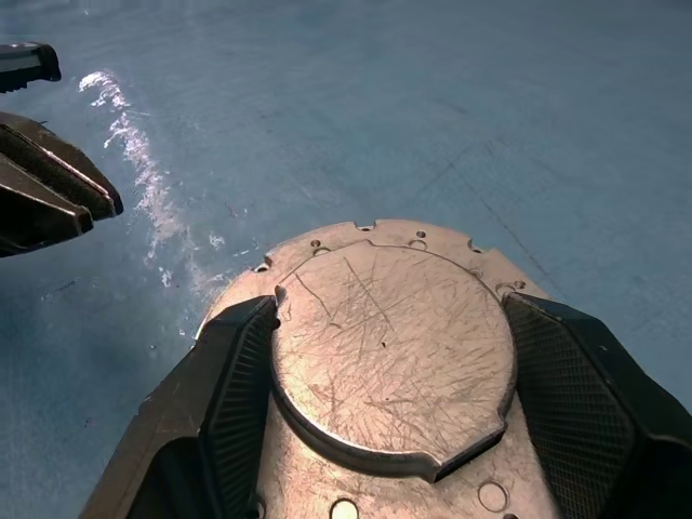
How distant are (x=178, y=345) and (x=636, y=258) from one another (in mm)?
176

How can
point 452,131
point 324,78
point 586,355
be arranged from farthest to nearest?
point 324,78 > point 452,131 > point 586,355

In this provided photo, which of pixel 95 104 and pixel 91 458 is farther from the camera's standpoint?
pixel 95 104

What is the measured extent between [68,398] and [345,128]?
18.4cm

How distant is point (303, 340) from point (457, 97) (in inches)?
8.52

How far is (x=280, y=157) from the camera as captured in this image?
8.93 inches

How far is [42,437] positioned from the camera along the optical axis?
0.128 m

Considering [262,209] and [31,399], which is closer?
[31,399]

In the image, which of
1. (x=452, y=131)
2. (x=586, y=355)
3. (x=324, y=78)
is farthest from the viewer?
(x=324, y=78)

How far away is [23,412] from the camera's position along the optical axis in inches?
5.30

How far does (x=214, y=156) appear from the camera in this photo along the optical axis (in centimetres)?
23.1

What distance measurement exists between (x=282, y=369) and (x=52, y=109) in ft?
0.937

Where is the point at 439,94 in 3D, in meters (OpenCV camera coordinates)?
(0.060, -0.103, 0.264)

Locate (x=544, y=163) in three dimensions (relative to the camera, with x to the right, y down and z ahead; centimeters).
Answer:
(10.0, -4.8, 21.1)

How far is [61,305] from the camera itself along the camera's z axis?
16.5 cm

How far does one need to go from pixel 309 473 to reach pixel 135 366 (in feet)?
0.301

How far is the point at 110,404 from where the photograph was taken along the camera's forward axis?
134 mm

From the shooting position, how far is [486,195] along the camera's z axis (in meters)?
0.198

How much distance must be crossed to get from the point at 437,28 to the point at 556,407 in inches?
13.11

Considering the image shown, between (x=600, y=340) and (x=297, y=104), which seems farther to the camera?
(x=297, y=104)

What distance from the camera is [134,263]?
0.178m

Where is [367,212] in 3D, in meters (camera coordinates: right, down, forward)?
(0.011, -0.022, 0.193)

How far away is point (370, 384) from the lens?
0.282 feet
